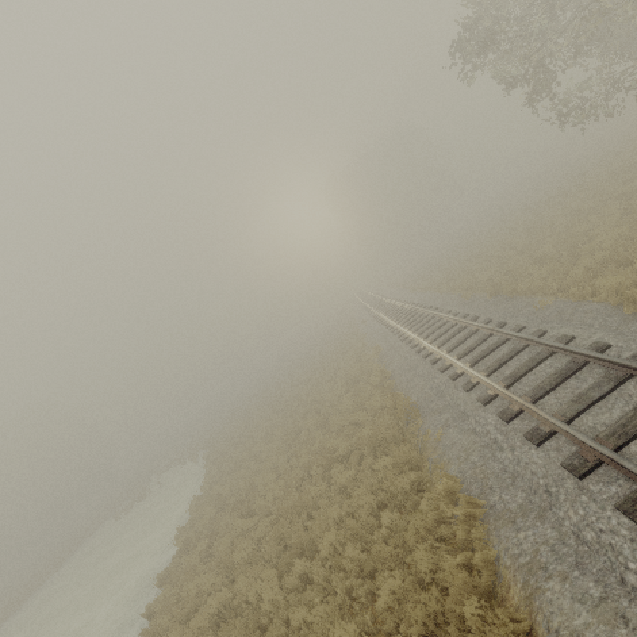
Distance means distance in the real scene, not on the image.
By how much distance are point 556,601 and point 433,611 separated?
208cm

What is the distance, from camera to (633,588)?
4.70 m

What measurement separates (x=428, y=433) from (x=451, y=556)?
3.98 meters

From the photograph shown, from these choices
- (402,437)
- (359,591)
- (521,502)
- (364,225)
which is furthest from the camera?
(364,225)

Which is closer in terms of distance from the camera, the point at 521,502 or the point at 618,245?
the point at 521,502

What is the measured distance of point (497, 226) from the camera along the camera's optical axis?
3380 centimetres

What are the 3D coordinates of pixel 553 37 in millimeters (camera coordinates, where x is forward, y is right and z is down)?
(17808, 10121, -12131)

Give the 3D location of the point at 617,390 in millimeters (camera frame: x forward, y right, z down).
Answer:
(7252, 4875, 1136)

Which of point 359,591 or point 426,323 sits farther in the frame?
point 426,323

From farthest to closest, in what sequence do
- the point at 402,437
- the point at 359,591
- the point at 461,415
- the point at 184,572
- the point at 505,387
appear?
the point at 184,572 → the point at 402,437 → the point at 461,415 → the point at 505,387 → the point at 359,591

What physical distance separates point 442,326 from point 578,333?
8478mm

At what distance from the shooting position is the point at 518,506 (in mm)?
6815

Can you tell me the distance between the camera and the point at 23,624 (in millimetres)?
29169

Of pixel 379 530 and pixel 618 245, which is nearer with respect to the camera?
pixel 379 530

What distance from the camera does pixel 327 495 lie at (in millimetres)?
12922

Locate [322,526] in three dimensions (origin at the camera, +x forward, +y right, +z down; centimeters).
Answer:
(1062, 9, 484)

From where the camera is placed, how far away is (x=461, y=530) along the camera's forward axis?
24.0 feet

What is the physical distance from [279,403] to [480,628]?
90.4 ft
